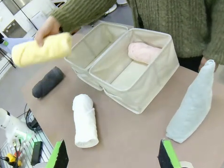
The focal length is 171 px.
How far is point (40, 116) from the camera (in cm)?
85.1
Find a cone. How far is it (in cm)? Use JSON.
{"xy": [192, 104], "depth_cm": 42.7}
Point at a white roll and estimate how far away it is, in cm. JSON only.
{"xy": [86, 126], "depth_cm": 59.1}
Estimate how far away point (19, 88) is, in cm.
302.7
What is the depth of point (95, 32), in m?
0.84
